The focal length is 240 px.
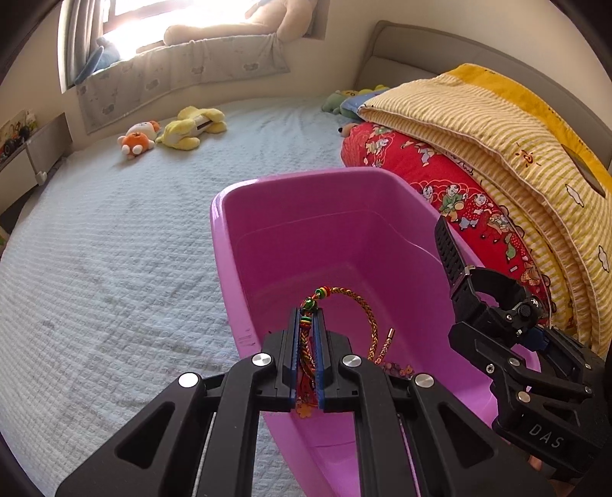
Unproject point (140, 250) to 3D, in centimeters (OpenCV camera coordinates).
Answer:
(-33.7, -1.0, 38.9)

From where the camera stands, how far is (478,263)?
21.2 centimetres

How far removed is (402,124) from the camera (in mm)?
390

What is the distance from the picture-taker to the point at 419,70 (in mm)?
802

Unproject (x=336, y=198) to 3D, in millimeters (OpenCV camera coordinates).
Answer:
(40, -78, 308)

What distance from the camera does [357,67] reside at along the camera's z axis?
1116 mm

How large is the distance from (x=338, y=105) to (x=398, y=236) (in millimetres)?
967

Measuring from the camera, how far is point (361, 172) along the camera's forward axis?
0.294 m

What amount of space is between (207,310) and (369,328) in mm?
256

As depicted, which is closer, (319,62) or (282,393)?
(282,393)

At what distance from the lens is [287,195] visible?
0.275m

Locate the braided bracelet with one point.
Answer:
(356,302)

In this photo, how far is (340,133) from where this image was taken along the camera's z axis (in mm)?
814

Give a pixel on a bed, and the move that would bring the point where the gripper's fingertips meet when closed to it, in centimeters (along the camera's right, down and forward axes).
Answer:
(115, 245), offset (-42.2, -5.8, 26.1)

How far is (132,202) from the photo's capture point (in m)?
0.479

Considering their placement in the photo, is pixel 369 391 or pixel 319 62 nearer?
pixel 369 391

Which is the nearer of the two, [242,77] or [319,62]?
[242,77]

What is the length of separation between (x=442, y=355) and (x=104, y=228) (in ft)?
2.398

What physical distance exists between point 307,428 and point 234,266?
0.236 m
